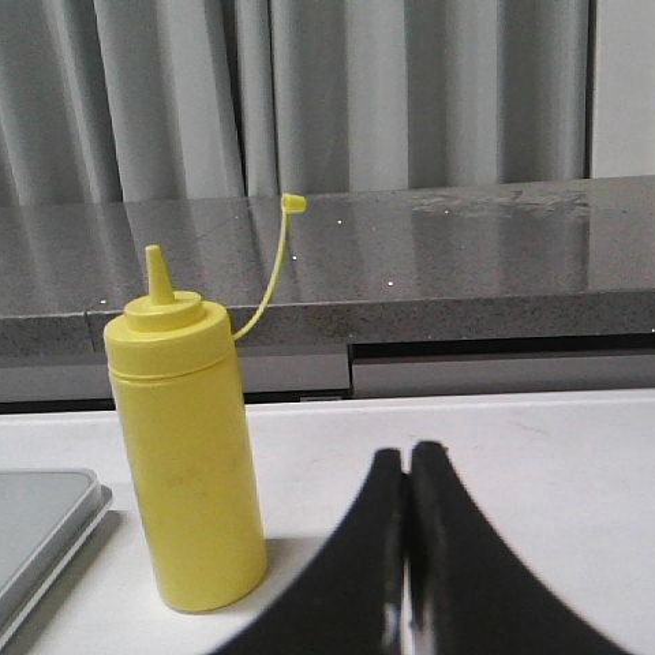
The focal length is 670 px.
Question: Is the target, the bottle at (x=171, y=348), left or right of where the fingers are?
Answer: left

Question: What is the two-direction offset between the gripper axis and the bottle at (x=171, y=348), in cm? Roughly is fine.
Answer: left: 12, down: 6

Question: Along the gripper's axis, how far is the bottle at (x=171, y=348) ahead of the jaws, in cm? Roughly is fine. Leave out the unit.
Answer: 20

